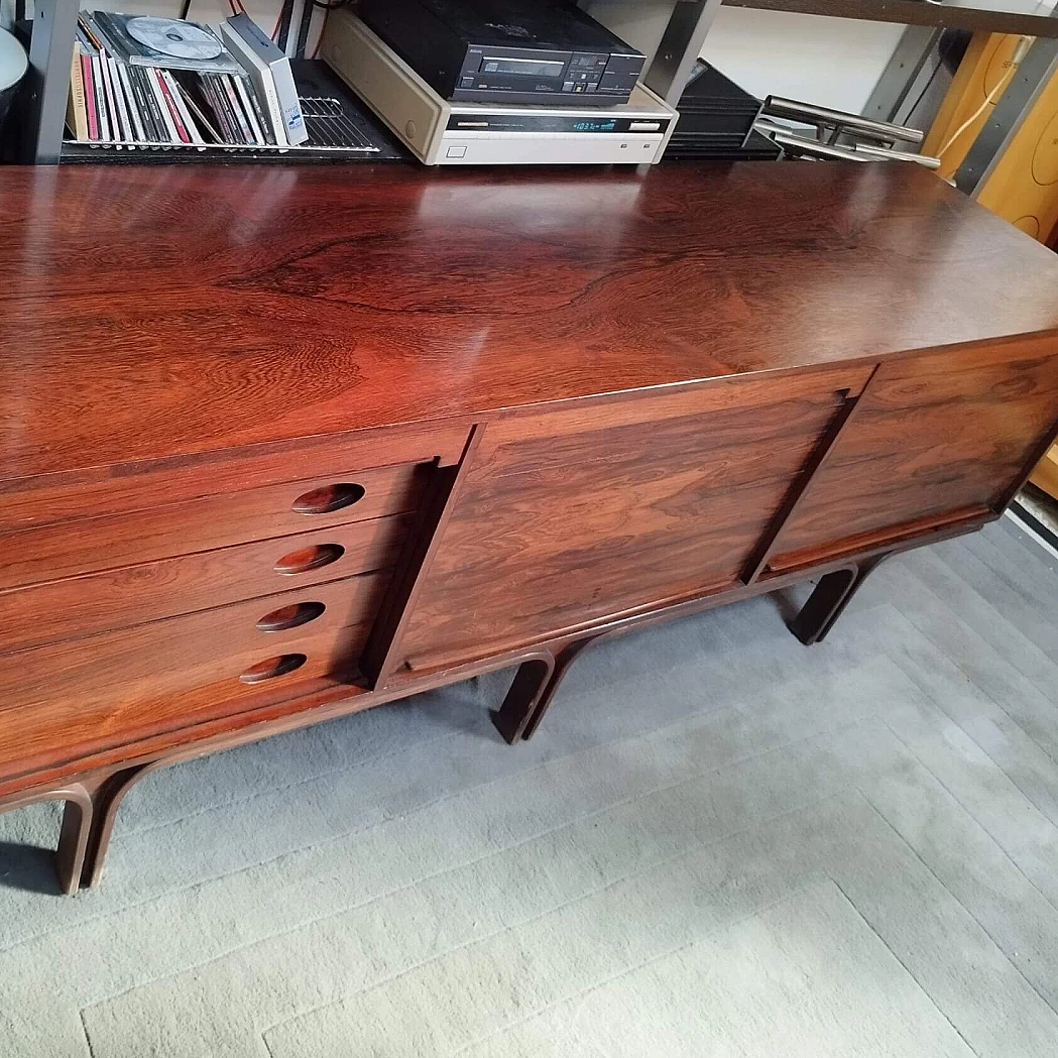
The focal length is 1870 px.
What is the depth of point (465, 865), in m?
2.18
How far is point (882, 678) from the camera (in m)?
2.63
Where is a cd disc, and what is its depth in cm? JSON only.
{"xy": [175, 38], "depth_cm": 217.8}
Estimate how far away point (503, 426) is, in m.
1.91
